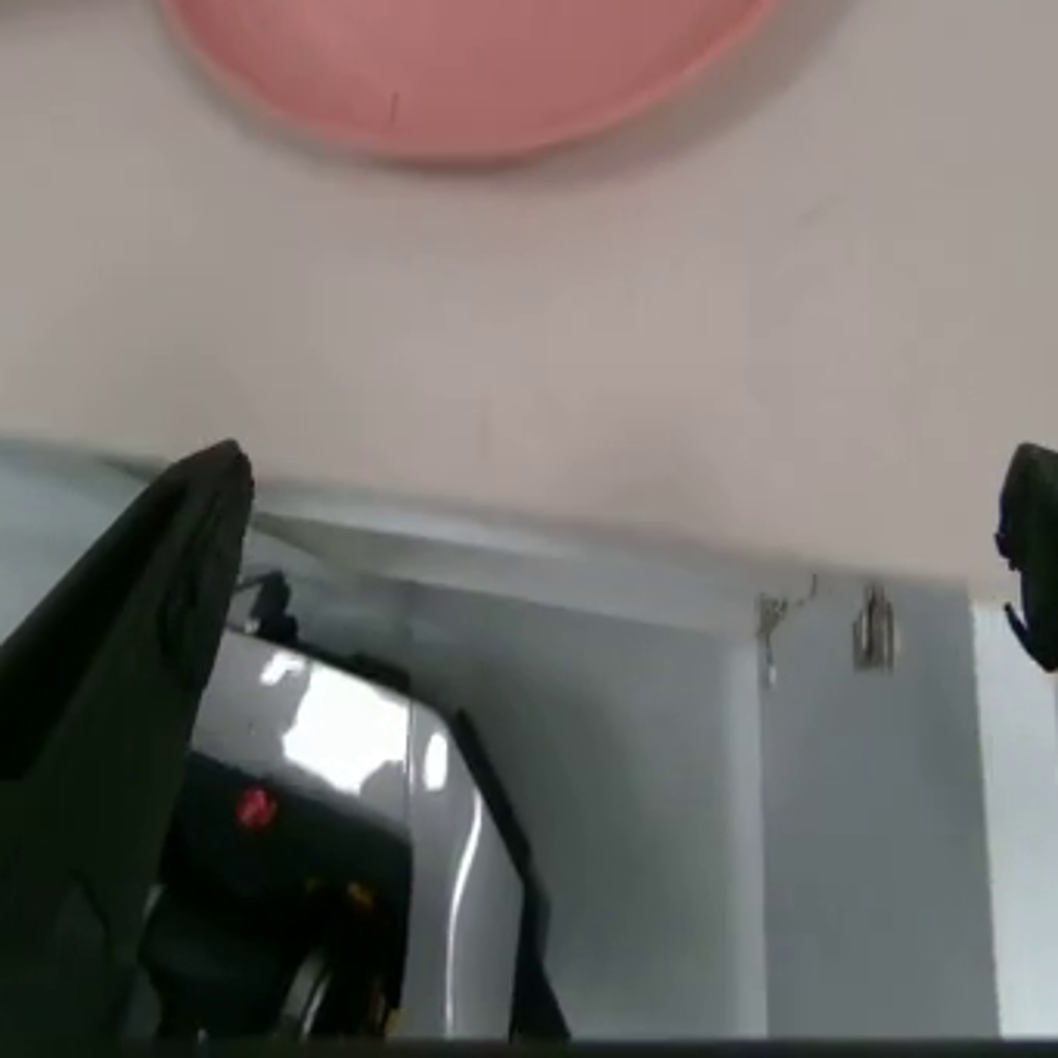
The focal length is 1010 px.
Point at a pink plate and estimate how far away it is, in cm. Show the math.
Pixel: (463, 51)
Edge pixels: (197, 51), (724, 51)
Size in the image = 724 - 197 = 527 px
True size: about 13.0 cm
Depth = focal length * true size / size in the image = 1010 * 13.0 / 527 = 24.9 cm
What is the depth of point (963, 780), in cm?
24.9
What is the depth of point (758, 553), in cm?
22.2
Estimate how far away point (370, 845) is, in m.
0.767
